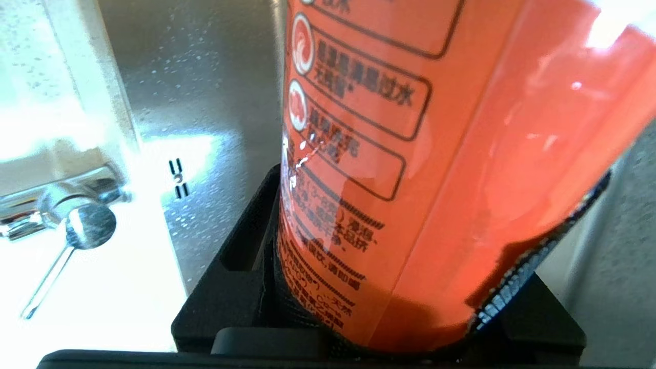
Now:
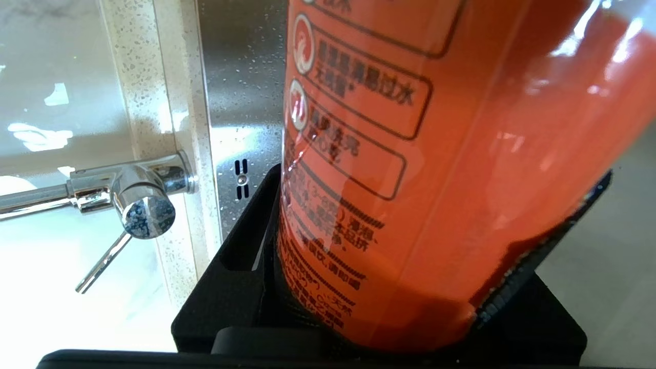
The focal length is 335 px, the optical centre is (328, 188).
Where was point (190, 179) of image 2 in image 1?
[125, 188]
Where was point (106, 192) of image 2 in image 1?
[35, 214]
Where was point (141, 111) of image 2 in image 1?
[55, 130]
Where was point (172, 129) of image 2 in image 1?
[95, 143]
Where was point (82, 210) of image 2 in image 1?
[10, 237]
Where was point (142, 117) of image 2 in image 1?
[58, 135]
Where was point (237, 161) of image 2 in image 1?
[170, 161]
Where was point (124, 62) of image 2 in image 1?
[27, 80]
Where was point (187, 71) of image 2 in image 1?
[102, 77]
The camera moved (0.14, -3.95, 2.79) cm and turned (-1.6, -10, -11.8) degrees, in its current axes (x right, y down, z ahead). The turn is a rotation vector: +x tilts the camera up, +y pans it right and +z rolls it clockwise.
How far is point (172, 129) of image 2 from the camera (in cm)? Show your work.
Same point in image 1: (95, 143)
Lens distortion: small
Without the rotation = (95, 143) rotated by (1.6, 10, 11.8) degrees = (185, 101)
Shift in y = 101 - 129 = -28 px
Pixels from centre = 101 - 188 = -87 px
Depth = (focal length * move down - pixels from centre * move ahead) / shift = (335 * (-3.95) - (-87) * 2.79) / (-28) = (-1323.25 - (-242.73)) / (-28) = -1080.52 / (-28) = 38.6 cm
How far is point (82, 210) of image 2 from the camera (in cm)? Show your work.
Same point in image 1: (10, 237)
Lens distortion: small
Without the rotation = (10, 237) rotated by (1.6, 10, 11.8) degrees = (104, 170)
Shift in y = 170 - 210 = -40 px
Pixels from centre = 170 - 188 = -18 px
Depth = (focal length * move down - pixels from centre * move ahead) / shift = (335 * (-3.95) - (-18) * 2.79) / (-40) = (-1323.25 - (-50.22)) / (-40) = -1273.03 / (-40) = 31.8 cm
